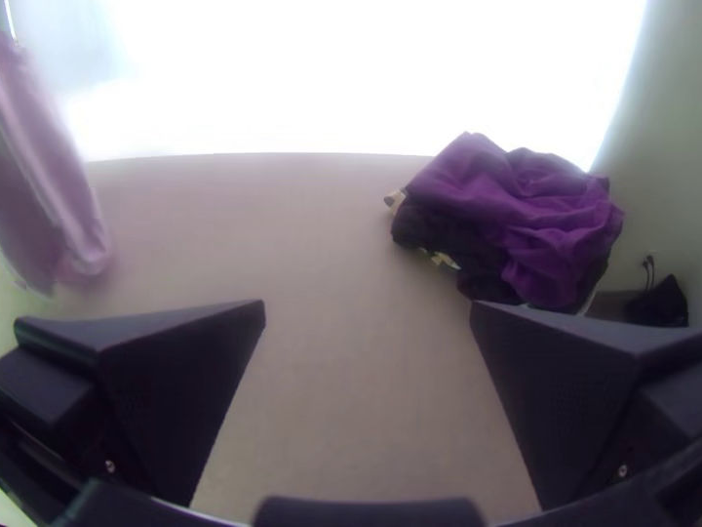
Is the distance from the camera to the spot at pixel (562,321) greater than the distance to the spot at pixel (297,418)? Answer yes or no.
no

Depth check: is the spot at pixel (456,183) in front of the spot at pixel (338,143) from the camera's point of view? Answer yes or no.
yes

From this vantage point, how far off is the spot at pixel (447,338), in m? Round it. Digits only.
0.37

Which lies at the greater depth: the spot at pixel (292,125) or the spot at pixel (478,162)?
spot at pixel (292,125)

